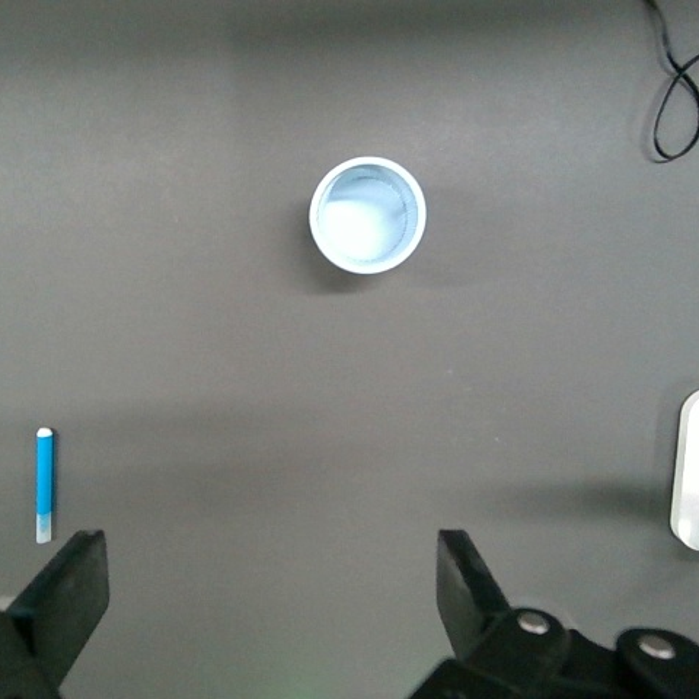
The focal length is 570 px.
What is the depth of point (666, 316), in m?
0.54
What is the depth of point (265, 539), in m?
0.62
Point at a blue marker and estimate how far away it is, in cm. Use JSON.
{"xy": [42, 437], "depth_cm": 60.6}
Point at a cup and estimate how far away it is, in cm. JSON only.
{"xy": [367, 204], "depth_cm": 53.8}
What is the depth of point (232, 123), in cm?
53.5
